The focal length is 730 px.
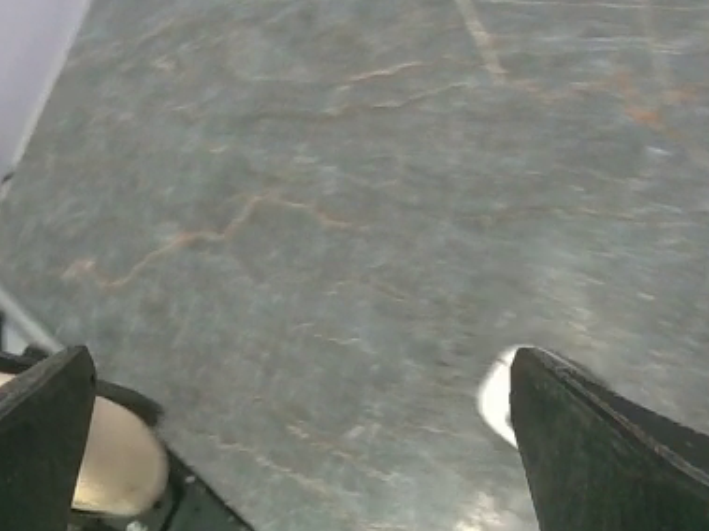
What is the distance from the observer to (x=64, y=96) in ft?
2.005

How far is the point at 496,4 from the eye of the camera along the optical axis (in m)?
0.410

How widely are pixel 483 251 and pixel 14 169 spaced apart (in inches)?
18.42

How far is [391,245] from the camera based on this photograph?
0.415 m

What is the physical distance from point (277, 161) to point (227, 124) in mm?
58

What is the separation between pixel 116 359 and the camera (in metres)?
0.514

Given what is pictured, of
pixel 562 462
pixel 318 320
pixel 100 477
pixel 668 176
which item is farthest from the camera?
pixel 318 320

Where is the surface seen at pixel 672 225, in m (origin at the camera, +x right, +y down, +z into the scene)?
(0.145, -0.018, 0.341)

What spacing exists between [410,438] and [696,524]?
313 millimetres

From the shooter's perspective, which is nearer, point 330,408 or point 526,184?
point 526,184

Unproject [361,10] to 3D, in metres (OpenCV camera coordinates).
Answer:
(0.004, -0.160, 0.459)

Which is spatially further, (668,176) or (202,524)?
(202,524)

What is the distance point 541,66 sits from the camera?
15.33 inches

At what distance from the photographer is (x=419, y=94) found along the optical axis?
425 mm

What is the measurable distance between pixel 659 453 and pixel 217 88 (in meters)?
0.466

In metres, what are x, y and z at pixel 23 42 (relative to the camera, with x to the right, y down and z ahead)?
(-0.311, -0.210, 0.665)

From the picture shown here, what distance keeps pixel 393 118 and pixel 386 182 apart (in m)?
0.039

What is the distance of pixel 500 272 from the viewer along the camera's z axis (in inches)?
14.91

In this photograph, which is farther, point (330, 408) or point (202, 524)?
point (202, 524)

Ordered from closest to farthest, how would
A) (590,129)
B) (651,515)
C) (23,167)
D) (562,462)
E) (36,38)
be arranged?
(651,515) → (562,462) → (590,129) → (23,167) → (36,38)

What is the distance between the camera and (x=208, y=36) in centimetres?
53.0

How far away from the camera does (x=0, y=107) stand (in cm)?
67.5

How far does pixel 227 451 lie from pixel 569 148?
265 millimetres
